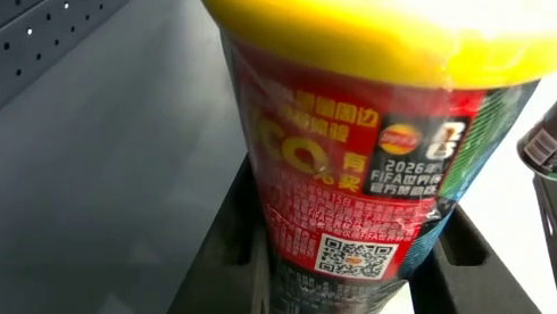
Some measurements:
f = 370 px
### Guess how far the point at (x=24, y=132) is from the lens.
0.302 meters.

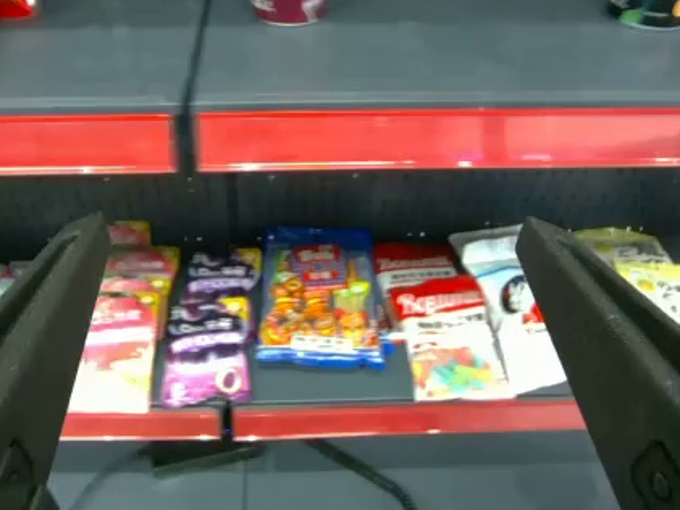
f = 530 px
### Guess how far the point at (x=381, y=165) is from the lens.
0.370 meters.

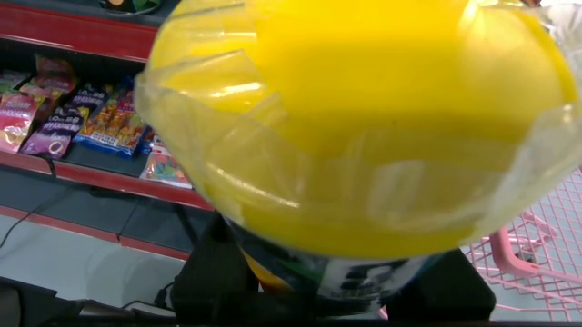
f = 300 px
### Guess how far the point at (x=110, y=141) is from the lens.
0.722 meters.

